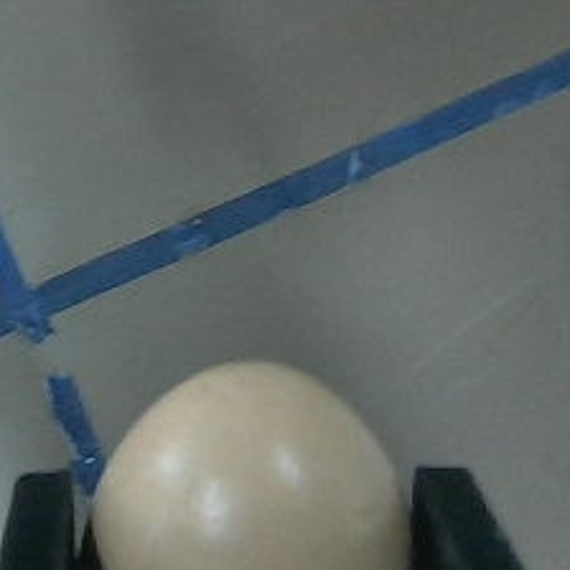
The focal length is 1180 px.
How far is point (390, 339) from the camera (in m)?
0.348
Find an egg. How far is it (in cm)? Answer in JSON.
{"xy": [253, 538], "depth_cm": 14.1}
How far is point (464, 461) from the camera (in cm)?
34.9
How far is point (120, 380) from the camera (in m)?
0.344
